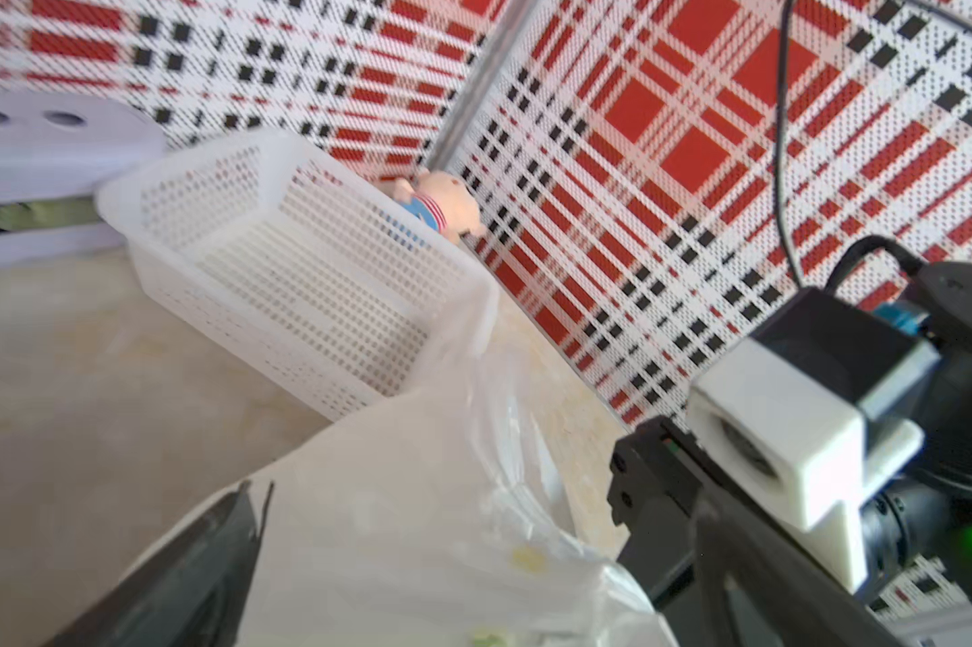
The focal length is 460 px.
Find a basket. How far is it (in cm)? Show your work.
Position in the image: (277, 251)
Endpoints: (234, 353), (357, 175)
Size in the image = √((357 − 234)² + (353 − 175)²) = 216 px
Actual size ≈ 25.3 cm
Depth = focal length × actual size ÷ size in the image = 460 × 25.3 ÷ 216 = 53.9 cm
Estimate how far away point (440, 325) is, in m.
0.599
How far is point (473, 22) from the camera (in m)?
0.744
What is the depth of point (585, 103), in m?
0.746
